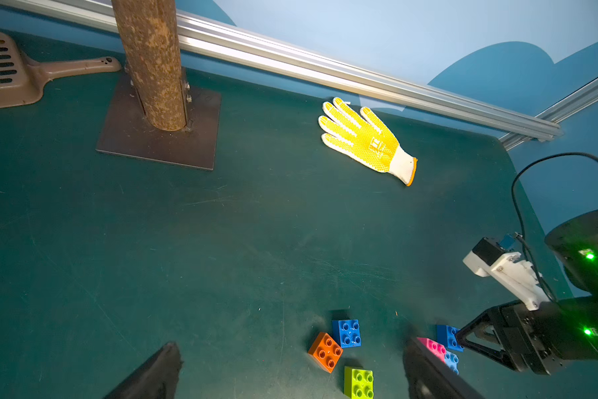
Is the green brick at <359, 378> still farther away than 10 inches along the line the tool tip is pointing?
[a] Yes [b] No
[b]

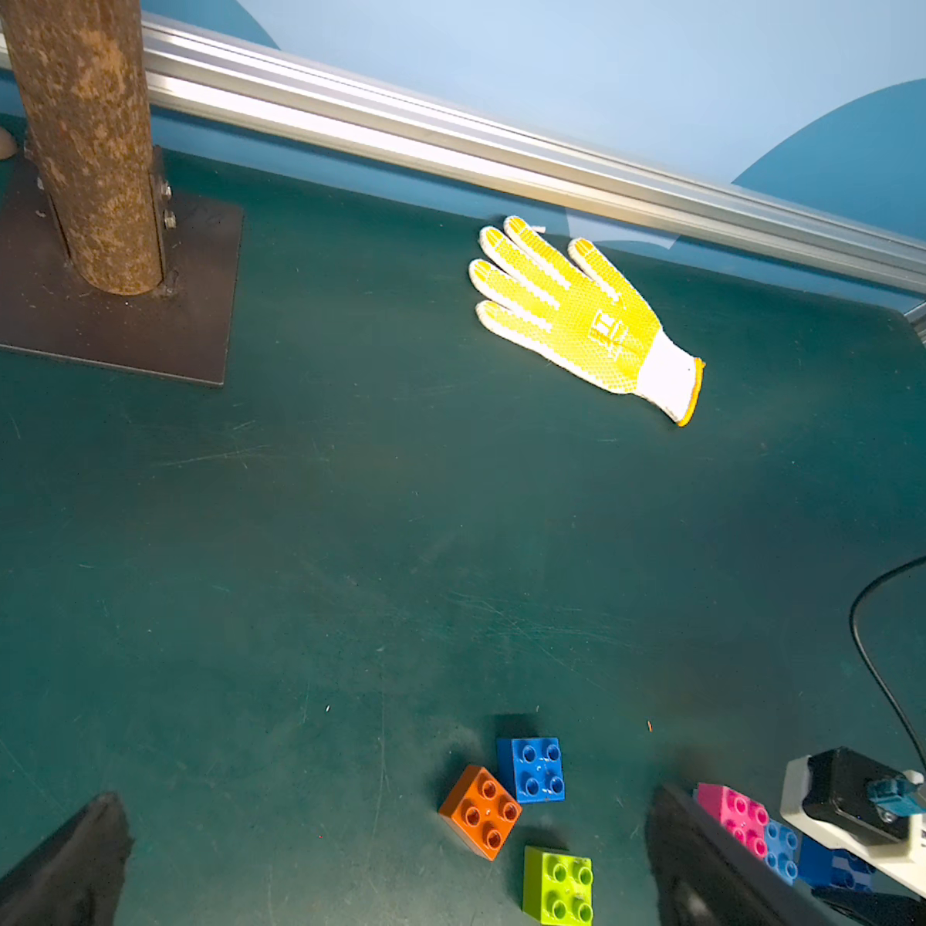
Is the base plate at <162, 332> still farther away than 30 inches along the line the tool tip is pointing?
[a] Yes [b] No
[b]

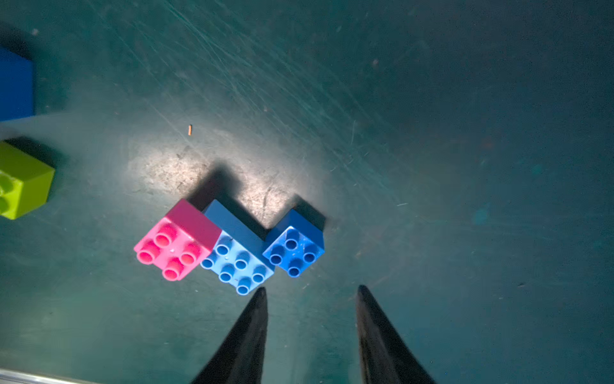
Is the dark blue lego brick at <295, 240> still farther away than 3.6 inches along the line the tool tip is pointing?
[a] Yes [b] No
[b]

